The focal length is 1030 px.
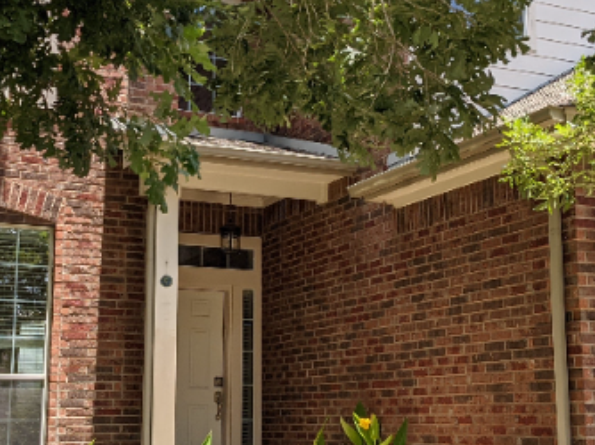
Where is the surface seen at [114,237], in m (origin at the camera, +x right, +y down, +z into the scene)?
(-1.77, 0.14, 9.93)

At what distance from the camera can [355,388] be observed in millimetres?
10358

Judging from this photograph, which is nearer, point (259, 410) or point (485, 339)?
point (485, 339)

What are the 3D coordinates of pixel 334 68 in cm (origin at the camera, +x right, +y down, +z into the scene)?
(20, -87, 578)

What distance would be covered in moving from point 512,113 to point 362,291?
2.44m

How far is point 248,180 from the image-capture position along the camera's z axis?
10.4 m

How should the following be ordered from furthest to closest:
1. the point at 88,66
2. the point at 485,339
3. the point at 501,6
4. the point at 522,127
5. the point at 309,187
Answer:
the point at 309,187 > the point at 485,339 > the point at 522,127 > the point at 88,66 > the point at 501,6

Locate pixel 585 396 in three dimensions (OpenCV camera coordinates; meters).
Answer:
(2.09, 1.26, 7.59)

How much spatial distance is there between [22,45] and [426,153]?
2104 mm

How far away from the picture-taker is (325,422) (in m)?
10.8

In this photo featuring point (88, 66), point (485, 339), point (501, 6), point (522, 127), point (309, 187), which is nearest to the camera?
point (501, 6)

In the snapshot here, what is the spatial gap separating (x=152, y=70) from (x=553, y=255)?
13.0 feet

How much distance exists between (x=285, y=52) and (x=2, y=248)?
460 cm

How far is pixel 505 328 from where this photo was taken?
8.33m

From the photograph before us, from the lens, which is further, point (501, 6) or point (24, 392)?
point (24, 392)

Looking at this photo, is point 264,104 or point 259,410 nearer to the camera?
point 264,104

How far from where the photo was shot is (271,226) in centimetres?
1234

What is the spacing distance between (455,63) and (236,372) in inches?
302

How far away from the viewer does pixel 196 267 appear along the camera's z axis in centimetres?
1207

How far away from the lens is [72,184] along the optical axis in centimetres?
940

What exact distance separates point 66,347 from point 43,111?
423cm

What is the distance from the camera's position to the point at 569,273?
25.8ft

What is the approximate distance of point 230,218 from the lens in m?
12.3
